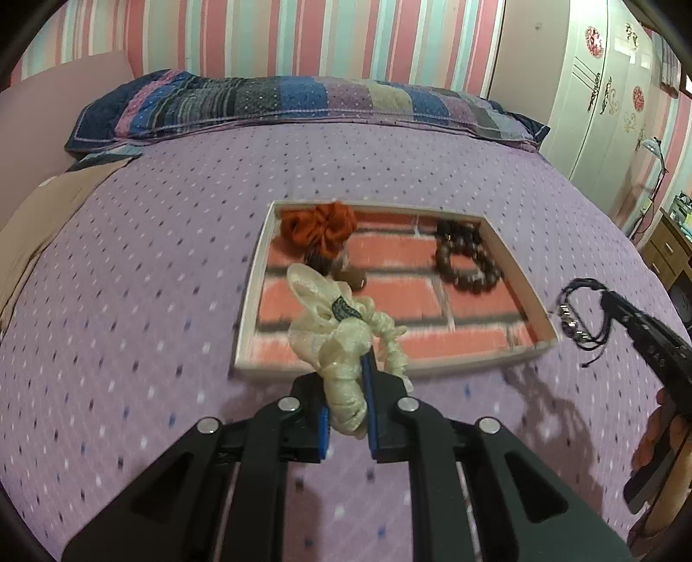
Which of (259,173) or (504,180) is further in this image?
(504,180)

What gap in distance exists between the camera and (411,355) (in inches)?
9.54

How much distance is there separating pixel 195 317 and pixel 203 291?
3.6 cm

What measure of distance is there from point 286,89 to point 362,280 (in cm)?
84.6

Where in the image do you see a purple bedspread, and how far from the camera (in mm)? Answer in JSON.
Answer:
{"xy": [173, 216], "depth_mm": 364}

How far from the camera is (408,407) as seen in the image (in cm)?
7.1

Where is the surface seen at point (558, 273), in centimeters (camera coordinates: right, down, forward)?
(37.2, -1.9, 36.0)

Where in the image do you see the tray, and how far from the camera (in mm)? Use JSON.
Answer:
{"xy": [247, 303], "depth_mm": 227}

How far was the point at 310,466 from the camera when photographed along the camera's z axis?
0.164 meters

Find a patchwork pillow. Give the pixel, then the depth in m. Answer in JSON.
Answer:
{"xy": [303, 104], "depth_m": 0.747}

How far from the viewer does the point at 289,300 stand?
27.4 cm

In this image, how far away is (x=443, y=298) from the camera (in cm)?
29.4

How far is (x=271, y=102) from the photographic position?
0.725 metres

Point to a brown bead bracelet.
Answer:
[465,264]

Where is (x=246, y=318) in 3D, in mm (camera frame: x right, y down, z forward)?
(-87, 30, 221)

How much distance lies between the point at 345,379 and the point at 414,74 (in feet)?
5.627

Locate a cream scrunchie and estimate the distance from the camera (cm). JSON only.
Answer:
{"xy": [342, 342], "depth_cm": 10.0}

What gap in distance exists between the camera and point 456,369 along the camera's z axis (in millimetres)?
218

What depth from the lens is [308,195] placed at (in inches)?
16.63

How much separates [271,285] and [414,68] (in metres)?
1.602

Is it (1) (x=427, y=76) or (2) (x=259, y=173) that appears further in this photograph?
(1) (x=427, y=76)

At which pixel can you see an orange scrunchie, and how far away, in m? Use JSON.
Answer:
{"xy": [320, 227], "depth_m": 0.309}

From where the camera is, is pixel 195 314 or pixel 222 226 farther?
pixel 222 226
